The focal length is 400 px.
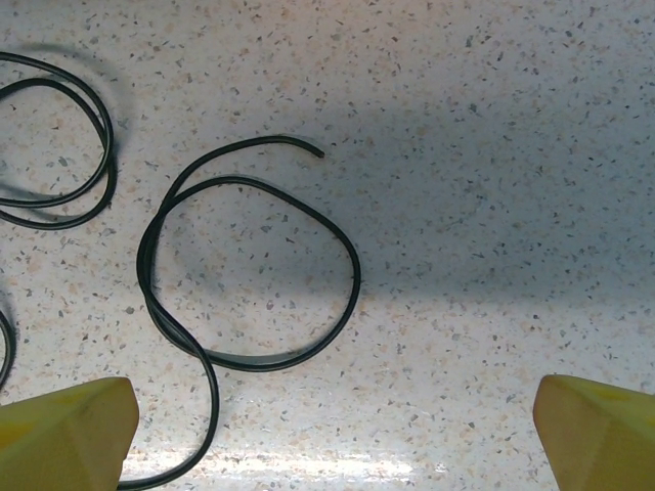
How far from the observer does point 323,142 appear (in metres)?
0.183

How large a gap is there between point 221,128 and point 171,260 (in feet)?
0.210

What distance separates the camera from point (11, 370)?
17.5cm

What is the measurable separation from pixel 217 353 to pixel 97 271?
0.214 ft

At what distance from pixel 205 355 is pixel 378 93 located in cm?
13.8

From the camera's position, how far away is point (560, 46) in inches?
7.35

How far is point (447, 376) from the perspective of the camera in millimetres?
178

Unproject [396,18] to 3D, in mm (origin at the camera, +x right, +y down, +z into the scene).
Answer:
(32, -108, 186)

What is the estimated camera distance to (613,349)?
0.591ft

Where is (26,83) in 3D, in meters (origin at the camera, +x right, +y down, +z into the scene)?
(-0.138, -0.076, 0.180)

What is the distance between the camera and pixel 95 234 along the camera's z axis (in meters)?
0.179

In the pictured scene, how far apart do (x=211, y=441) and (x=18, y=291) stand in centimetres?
10.9

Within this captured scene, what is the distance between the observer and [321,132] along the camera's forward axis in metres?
0.183

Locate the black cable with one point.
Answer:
[143,268]

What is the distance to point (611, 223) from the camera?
18.3cm
